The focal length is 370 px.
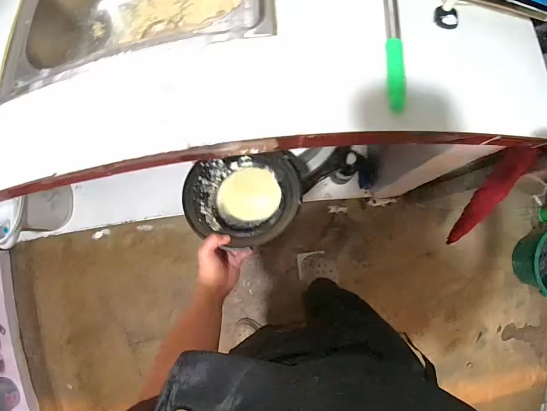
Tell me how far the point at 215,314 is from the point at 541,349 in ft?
4.647

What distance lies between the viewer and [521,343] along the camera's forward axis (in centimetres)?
115.0

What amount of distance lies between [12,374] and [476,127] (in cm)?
177.3

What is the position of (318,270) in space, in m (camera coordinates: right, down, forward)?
(0.154, 0.222, 1.238)

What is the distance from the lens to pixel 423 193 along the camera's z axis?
124.1 centimetres

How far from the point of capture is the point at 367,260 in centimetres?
129.2

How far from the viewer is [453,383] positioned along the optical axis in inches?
48.70

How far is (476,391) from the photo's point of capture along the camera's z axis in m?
1.162

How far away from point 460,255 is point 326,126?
1091 mm

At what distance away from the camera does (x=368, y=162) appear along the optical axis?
1195 mm

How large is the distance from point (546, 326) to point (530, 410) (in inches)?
15.47

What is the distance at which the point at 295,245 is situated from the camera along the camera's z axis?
1273 mm

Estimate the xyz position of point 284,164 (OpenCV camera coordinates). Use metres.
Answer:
(0.017, -0.069, 0.613)

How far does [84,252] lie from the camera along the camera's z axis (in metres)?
1.294

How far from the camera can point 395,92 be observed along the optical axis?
16.65 inches

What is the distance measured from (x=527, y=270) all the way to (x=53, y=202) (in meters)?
1.799

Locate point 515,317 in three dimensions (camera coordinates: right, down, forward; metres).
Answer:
(0.957, 0.418, 1.176)
